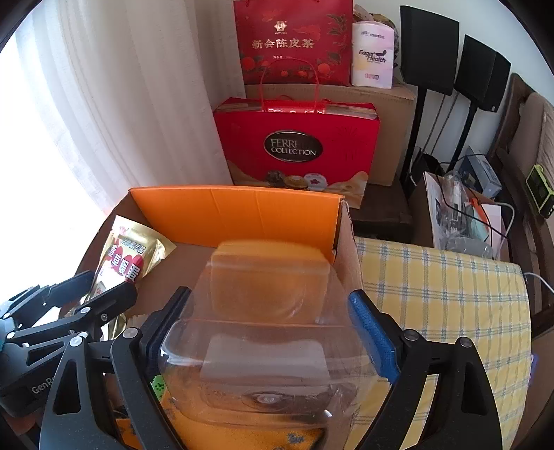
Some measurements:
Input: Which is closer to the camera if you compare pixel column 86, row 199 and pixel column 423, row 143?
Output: That would be pixel column 86, row 199.
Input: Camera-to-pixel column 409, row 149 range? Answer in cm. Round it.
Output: I'd estimate 60 cm.
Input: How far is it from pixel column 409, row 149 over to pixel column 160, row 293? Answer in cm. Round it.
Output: Around 78 cm, point to point.
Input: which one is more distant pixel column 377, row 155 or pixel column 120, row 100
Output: Pixel column 377, row 155 sits farther back.
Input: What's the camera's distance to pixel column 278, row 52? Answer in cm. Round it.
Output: That's 32 cm.
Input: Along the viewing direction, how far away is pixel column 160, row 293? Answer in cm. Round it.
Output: Estimated at 22 cm.
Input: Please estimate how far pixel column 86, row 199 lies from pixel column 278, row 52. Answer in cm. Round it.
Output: Just about 41 cm.
